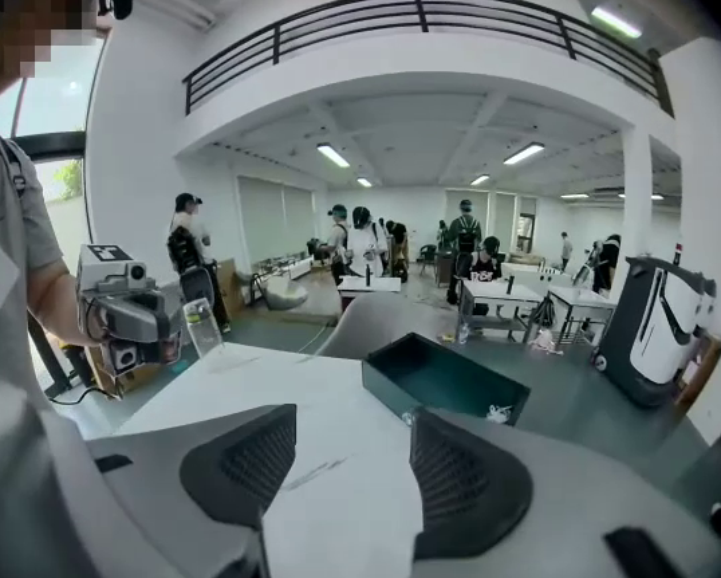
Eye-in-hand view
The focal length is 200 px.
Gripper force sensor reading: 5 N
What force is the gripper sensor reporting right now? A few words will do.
5 N
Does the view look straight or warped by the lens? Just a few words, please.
Warped, like a fisheye lens
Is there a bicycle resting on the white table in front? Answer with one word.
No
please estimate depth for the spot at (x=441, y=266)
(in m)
4.25 m
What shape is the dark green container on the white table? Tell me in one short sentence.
It is a rectangular box with an open top.
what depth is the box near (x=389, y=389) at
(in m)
0.29 m
